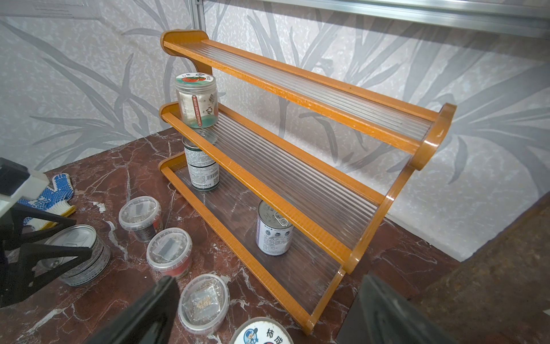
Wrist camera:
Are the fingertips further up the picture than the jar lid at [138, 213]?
No.
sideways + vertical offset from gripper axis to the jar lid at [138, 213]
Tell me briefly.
You'd move 0.256 meters left and 0.145 meters down.
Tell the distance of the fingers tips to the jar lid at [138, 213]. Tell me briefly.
roughly 0.379 meters
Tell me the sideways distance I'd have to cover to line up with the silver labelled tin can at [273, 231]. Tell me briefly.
That's 0.007 meters right.
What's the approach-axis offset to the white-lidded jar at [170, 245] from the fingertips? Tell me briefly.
Around 0.184 meters forward.
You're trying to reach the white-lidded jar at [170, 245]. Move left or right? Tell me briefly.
Left, no doubt.
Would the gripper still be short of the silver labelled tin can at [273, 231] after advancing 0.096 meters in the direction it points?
Yes.
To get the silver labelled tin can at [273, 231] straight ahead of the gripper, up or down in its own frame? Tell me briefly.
You'd move down.
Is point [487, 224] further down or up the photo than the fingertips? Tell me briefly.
In the photo, point [487, 224] appears further up.
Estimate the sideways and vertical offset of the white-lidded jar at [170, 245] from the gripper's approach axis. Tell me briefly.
The gripper should go 0.172 meters left and 0.166 meters down.
